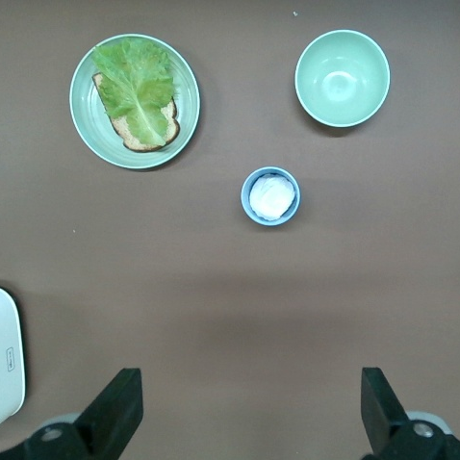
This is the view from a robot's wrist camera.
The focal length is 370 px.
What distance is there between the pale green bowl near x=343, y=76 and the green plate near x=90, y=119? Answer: 15.6 in.
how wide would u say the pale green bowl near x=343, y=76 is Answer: 5.3 in.
